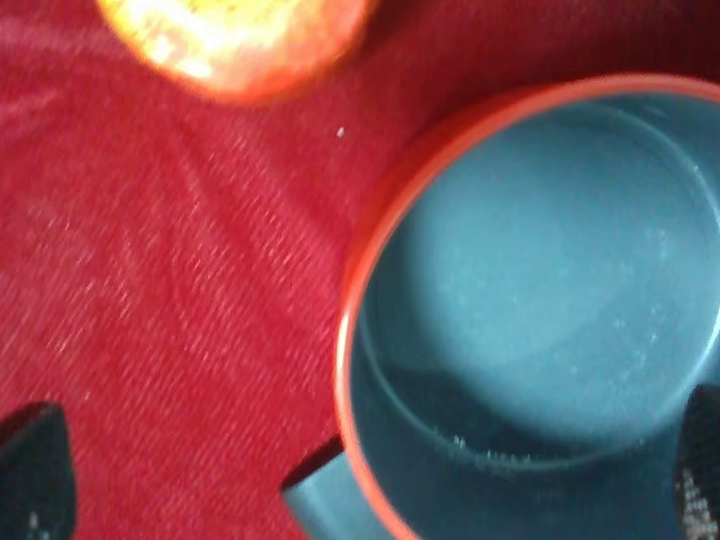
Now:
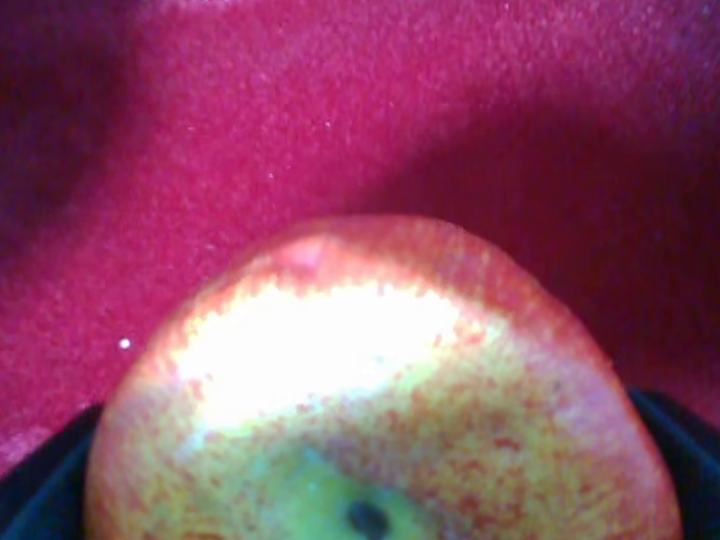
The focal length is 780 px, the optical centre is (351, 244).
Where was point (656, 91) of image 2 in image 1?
out of view
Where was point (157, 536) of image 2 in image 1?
out of view
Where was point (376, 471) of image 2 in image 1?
out of view
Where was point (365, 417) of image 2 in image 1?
out of view
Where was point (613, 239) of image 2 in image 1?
out of view
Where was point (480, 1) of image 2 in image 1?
out of view
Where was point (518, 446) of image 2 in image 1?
out of view
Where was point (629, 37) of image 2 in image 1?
out of view
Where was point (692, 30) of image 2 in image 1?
out of view
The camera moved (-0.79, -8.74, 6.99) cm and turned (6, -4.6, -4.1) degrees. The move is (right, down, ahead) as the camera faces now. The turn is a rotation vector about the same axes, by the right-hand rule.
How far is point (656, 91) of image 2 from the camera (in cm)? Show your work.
Match in image 1: out of view, so can't triangulate
Depth by eye ~ 16.3 cm
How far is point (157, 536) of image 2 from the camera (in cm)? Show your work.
Match in image 1: out of view, so can't triangulate
Depth by eye ~ 8.3 cm
